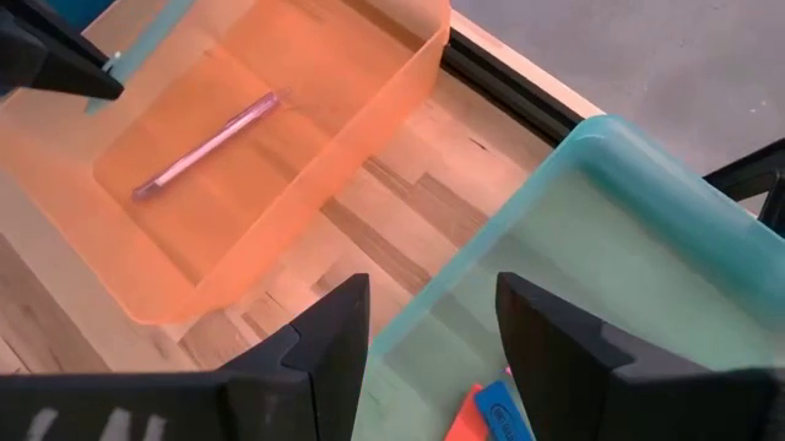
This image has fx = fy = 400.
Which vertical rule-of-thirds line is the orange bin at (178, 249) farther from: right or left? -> Right
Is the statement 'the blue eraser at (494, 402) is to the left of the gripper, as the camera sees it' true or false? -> False
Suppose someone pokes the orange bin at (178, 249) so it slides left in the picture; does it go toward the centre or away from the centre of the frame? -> Away from the centre
